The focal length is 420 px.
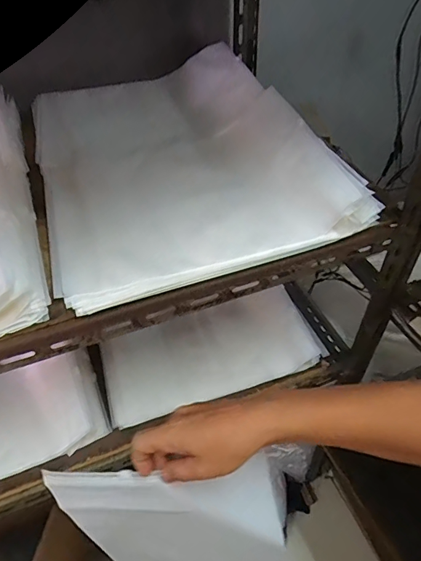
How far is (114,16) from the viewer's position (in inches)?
35.71

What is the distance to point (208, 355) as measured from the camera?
0.757m

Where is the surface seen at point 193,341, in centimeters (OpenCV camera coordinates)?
(-3.1, 11.2, 77.3)

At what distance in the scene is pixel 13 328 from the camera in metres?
0.414

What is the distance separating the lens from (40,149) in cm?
62.8

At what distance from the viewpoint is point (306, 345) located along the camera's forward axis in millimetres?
708

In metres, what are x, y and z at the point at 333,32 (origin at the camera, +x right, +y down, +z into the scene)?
(0.300, -0.605, 1.029)

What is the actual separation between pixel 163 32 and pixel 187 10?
0.072 meters

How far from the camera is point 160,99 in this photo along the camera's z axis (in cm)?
72.8

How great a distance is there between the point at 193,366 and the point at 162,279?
13.30 inches

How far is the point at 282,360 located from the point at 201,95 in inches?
18.28

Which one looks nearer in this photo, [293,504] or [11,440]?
[11,440]

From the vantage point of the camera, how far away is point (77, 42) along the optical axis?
946mm

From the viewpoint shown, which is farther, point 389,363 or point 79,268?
point 389,363

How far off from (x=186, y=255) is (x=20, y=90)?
31.16 inches

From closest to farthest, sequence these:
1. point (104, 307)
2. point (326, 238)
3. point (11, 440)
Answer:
point (104, 307) < point (326, 238) < point (11, 440)

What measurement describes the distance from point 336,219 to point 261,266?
9.8cm

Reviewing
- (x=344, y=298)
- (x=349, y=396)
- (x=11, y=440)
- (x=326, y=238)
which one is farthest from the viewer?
(x=344, y=298)

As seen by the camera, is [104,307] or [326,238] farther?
[326,238]

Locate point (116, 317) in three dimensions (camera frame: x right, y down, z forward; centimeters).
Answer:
(-9.8, 3.8, 43.8)

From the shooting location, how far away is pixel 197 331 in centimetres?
78.1

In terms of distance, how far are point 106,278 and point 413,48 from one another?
0.440 meters

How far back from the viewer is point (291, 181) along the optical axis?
1.589 feet
